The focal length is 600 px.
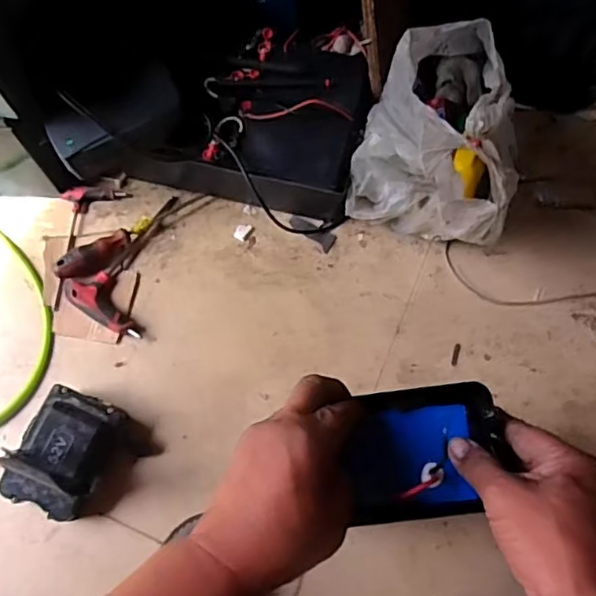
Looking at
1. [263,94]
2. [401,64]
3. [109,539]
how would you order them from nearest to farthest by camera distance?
[401,64] → [109,539] → [263,94]

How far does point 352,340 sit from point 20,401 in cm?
42.8

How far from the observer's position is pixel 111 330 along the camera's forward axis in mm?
780

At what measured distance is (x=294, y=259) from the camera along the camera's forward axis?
817 mm

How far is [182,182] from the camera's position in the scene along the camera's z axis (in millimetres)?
862

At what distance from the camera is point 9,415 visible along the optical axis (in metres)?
0.751

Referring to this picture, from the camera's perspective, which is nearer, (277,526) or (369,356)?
(277,526)

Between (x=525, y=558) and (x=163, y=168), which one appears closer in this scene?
(x=525, y=558)

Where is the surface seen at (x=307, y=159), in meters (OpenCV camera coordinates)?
(0.013, -0.182, 0.788)

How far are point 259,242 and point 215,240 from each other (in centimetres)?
6.1

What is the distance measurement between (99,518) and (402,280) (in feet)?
1.557

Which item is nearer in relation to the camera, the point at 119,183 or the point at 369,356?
the point at 369,356

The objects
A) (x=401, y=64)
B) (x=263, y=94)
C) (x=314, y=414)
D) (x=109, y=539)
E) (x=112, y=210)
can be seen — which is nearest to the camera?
(x=314, y=414)

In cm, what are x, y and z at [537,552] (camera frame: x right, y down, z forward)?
(13.6, 14.5, 34.1)

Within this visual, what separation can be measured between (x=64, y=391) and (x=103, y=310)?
0.374ft

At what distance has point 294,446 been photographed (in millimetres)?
366

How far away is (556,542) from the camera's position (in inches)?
13.27

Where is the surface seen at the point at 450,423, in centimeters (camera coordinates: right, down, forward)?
(11.6, 9.5, 45.3)

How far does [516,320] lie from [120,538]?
0.550 m

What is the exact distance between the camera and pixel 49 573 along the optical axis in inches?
27.07

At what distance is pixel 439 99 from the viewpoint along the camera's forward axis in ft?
2.678

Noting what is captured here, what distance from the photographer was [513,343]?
2.478 feet

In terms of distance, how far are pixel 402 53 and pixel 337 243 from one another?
28.1cm
